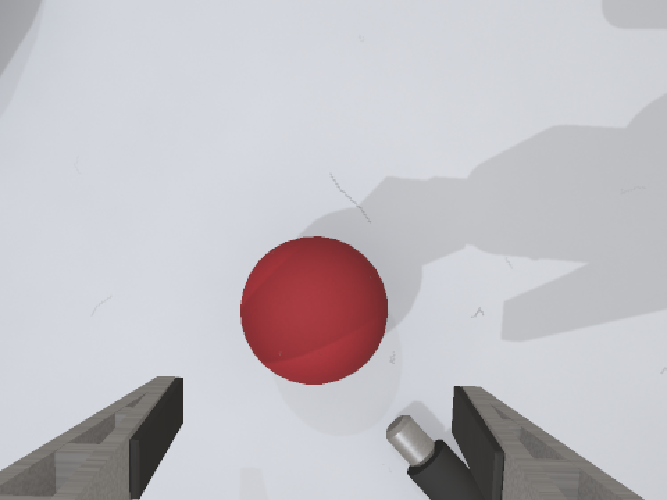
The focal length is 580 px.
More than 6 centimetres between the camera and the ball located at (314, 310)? Yes.
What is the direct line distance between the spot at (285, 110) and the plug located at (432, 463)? About 11.9 centimetres.
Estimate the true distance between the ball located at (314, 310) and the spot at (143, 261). About 7.9 centimetres.
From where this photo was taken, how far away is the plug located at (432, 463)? About 17.5 centimetres.
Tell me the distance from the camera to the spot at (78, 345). About 20.3 centimetres.
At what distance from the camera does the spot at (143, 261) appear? About 19.8 centimetres.
